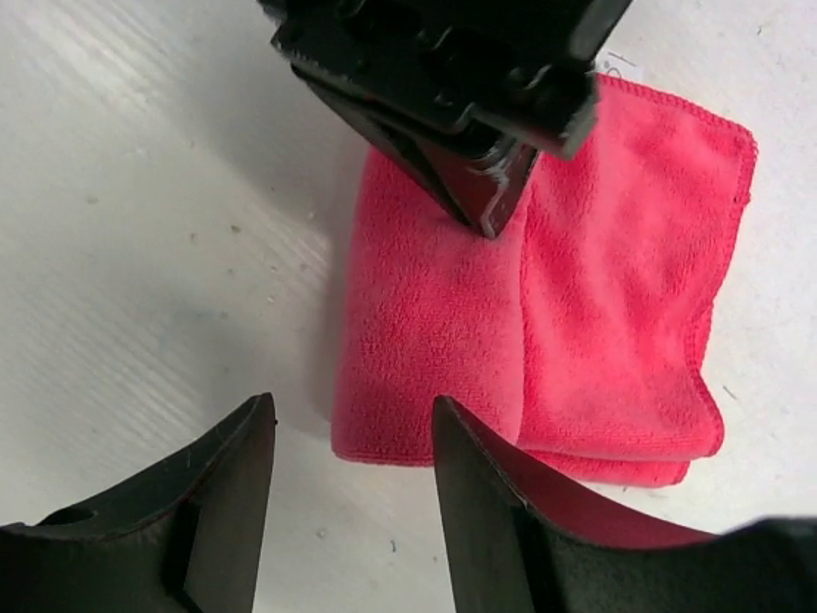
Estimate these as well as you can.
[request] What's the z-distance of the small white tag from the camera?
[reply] 23.4 cm
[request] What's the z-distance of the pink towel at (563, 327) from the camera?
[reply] 22.4 cm
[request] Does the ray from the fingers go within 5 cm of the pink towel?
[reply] no
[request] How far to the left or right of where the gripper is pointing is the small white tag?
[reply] right by 10.7 cm
